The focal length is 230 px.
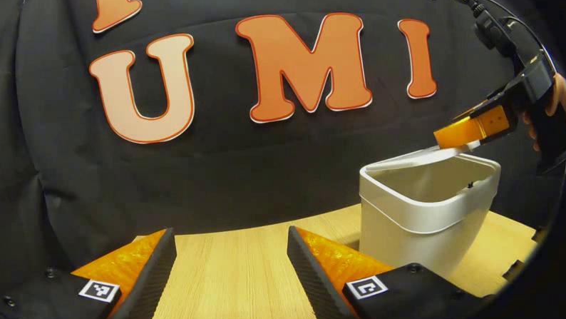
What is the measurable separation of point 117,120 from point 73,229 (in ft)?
1.348

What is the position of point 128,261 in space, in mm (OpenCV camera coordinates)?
(-73, 64, 87)

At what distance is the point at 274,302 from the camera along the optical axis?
1.178ft

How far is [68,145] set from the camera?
16.69 inches

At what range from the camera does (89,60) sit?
0.404m

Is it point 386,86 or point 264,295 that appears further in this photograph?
point 386,86

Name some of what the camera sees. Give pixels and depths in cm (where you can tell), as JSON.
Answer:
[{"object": "light wooden table", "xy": [235, 307], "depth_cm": 34.4}, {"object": "white desktop bin", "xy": [424, 218]}]

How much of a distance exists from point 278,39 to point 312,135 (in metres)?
0.290

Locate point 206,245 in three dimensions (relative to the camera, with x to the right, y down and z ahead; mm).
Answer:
(-194, 275, 561)

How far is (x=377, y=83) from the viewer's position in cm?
57.1

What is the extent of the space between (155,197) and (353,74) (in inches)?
26.95

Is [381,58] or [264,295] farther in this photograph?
[381,58]

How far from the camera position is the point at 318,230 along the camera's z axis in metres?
0.613

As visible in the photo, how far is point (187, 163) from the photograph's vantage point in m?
0.565

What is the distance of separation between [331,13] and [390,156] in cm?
49.6

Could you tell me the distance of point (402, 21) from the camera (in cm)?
51.9

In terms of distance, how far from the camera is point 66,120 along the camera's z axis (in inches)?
16.13
